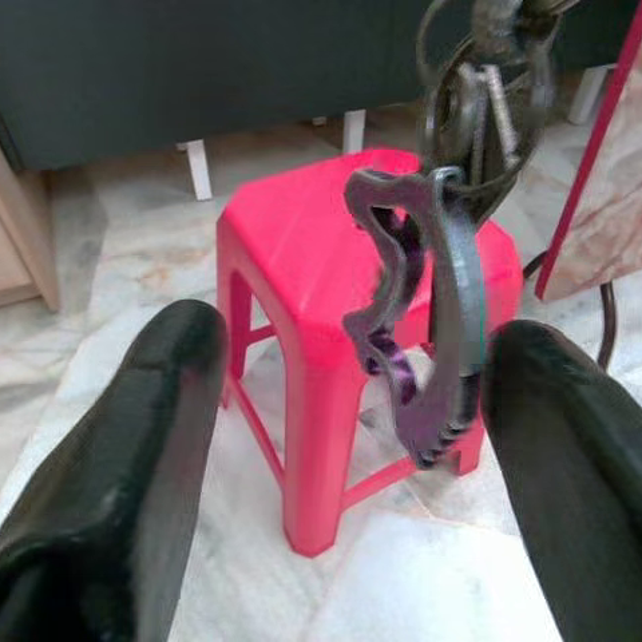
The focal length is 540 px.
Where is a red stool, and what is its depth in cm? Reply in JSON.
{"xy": [292, 248], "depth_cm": 57.2}
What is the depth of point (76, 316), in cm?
110.0
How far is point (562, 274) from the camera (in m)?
0.770
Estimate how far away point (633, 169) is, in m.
0.660
